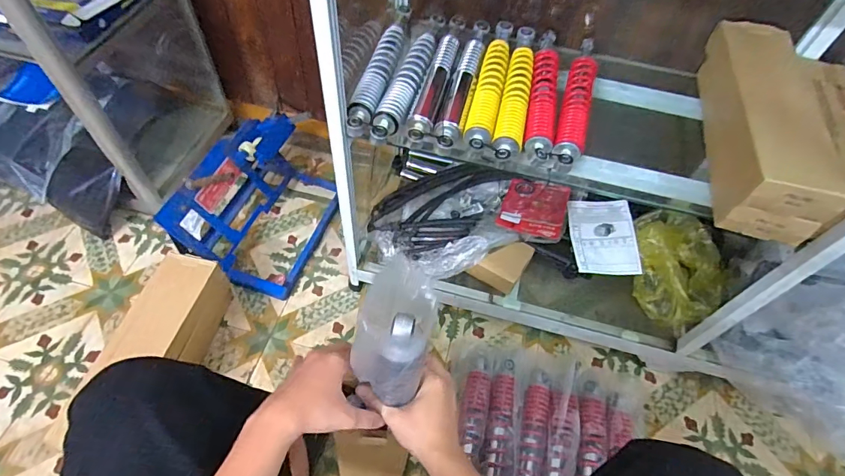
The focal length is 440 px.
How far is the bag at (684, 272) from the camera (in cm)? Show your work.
Edge pixels: (676, 211), (676, 336)
Real size ≈ 27.4 cm
Size in the image = 336 − 211 = 125 px
Depth = focal length × real size ÷ size in the image = 440 × 27.4 ÷ 125 = 96.4 cm
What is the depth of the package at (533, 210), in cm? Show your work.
Edge pixels: (501, 202), (565, 215)
Real size ≈ 15.2 cm
Size in the image = √((565 − 501)² + (215 − 202)²) = 65 px
Depth = focal length × real size ÷ size in the image = 440 × 15.2 ÷ 65 = 102.9 cm
